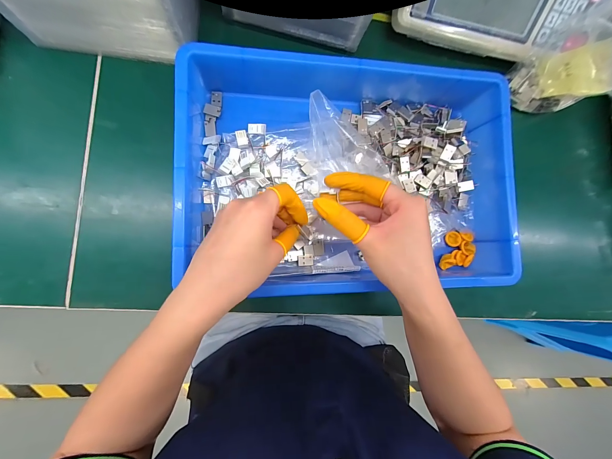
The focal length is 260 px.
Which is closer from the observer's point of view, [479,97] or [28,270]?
[28,270]

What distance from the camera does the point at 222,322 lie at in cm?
47.4

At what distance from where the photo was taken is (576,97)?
1.149 ft

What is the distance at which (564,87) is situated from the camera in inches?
13.78

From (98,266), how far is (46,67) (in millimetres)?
238

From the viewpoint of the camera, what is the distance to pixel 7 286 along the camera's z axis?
0.271 m

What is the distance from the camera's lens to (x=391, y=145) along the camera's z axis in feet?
1.056

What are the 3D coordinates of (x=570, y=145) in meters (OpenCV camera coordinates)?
(0.434, -0.139, 0.432)

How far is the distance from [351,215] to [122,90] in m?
0.293

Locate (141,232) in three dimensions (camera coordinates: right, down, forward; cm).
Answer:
(-18.0, 0.3, 28.9)

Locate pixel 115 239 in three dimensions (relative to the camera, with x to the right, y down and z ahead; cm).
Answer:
(-20.5, 1.1, 28.4)

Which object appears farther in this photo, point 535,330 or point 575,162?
point 535,330

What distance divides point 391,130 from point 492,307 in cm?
27.4

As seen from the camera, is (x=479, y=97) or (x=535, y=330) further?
(x=535, y=330)

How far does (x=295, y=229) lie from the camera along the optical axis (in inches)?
10.50

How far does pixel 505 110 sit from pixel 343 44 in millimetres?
210

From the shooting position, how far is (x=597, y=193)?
417 mm

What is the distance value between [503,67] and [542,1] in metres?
0.073

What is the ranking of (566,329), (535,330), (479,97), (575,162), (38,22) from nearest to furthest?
1. (479,97)
2. (575,162)
3. (38,22)
4. (566,329)
5. (535,330)

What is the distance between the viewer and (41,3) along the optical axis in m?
0.556

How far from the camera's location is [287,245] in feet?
0.804

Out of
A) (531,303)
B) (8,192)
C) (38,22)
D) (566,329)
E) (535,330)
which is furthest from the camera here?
(535,330)

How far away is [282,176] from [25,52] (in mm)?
315
